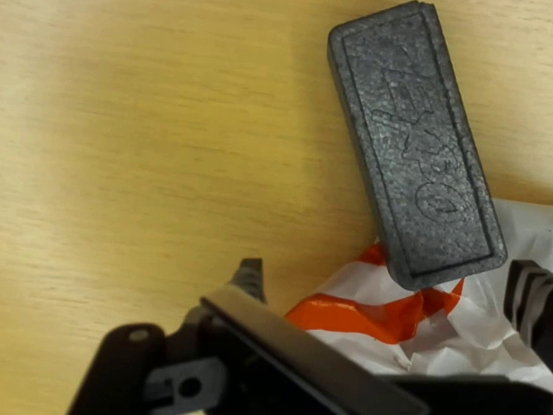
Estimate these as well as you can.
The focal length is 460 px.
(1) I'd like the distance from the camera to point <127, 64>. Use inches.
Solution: It's about 9.5 inches away.
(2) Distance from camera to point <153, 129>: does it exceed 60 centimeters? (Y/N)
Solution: N
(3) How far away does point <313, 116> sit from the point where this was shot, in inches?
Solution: Somewhere near 9.6 inches.
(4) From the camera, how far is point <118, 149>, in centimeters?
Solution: I'd estimate 25.6 centimeters.
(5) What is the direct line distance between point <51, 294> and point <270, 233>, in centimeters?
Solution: Straight line: 14.1 centimeters.
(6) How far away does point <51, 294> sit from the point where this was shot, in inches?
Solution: I'd say 11.3 inches.
